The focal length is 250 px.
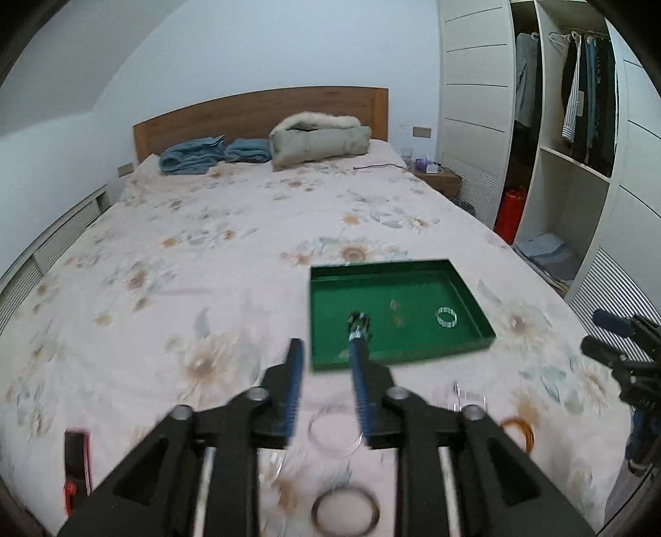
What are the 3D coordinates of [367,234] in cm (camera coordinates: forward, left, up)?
(65.9, -10.6, 11.6)

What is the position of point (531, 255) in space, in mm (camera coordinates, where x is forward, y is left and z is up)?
(1114, -1175, 134)

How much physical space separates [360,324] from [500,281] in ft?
1.160

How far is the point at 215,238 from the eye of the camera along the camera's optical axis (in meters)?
0.667

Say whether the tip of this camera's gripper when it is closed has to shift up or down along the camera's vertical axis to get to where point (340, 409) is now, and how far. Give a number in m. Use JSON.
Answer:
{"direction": "down", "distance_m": 0.137}

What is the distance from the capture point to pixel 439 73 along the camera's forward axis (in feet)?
4.412

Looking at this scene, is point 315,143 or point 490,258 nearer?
point 490,258

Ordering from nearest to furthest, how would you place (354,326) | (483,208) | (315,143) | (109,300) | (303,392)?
(303,392)
(354,326)
(109,300)
(315,143)
(483,208)

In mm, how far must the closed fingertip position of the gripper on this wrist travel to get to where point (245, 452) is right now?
83

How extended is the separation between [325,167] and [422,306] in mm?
997

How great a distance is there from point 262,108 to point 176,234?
1188 mm

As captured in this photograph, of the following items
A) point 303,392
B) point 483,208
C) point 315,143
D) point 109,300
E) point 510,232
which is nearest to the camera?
point 303,392

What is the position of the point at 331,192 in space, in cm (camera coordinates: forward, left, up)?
(92.7, -1.5, 32.6)

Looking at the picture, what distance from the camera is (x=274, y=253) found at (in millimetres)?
590

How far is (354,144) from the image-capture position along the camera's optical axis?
120.1cm

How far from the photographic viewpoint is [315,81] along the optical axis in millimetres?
1331

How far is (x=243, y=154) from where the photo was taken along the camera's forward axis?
125.2 cm

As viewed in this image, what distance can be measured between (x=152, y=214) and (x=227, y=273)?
707mm

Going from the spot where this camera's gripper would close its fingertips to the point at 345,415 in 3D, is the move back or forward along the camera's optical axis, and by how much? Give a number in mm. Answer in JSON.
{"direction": "forward", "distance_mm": 164}

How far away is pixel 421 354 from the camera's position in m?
0.338

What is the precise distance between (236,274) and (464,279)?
1.636 feet

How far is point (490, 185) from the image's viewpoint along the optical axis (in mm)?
1277

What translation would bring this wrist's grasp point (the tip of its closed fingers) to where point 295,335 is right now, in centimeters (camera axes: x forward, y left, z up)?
(27.1, 5.1, -5.7)

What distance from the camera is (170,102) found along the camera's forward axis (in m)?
1.201

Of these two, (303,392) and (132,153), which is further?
(132,153)

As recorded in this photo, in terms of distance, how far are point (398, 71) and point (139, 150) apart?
1.991 meters

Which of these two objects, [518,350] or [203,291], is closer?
[518,350]
